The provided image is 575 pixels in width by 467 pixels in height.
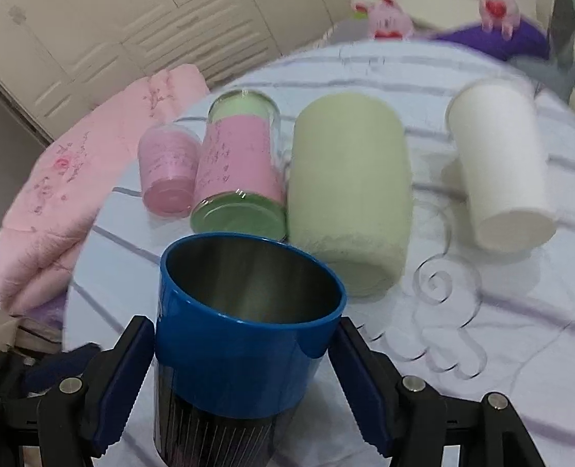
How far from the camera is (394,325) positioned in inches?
6.50

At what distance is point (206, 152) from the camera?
22.0cm

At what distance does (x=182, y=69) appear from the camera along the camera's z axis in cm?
129.2

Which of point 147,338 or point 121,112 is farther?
point 121,112

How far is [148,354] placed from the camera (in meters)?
0.099

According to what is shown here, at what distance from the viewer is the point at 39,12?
1049mm

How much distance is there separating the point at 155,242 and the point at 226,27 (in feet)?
5.814

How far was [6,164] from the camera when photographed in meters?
2.179

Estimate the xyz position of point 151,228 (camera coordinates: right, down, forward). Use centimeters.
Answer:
(-13.0, -0.5, 28.8)

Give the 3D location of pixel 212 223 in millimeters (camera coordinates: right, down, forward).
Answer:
(-48, -7, 202)

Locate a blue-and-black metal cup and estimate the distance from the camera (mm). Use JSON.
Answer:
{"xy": [241, 352], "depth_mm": 82}

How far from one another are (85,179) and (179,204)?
0.761 meters

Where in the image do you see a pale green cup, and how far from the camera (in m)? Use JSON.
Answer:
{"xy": [349, 187], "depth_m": 0.154}

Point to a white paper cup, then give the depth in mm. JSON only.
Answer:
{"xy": [504, 166], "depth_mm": 136}

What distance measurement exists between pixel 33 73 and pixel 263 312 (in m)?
2.171

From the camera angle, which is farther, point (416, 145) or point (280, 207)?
point (416, 145)

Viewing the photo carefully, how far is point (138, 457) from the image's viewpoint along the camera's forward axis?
155mm

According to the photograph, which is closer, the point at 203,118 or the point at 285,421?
the point at 285,421

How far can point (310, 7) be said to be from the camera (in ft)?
5.176

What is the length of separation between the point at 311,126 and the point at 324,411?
16.0 cm
